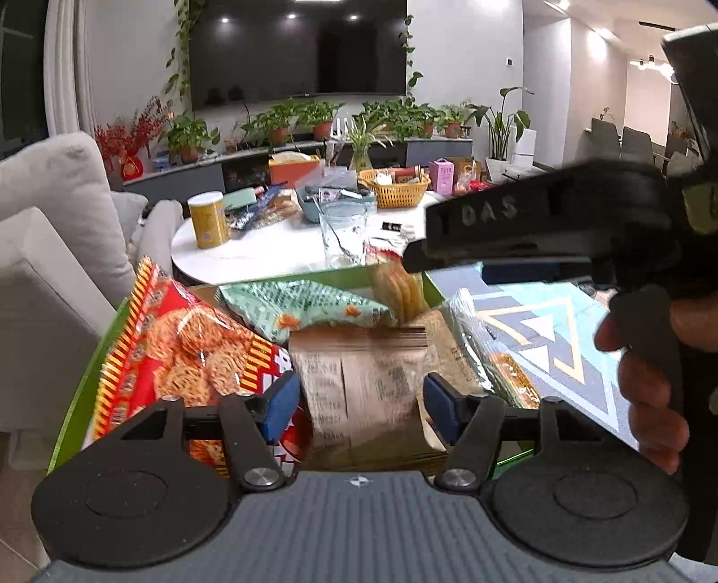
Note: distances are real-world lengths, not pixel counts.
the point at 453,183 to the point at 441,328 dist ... 2.38 metres
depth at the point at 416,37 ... 1.96 metres
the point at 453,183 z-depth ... 2.32 metres
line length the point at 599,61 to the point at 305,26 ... 3.60 metres
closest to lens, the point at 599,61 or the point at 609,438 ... The point at 609,438
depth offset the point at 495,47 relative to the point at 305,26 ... 0.55 metres
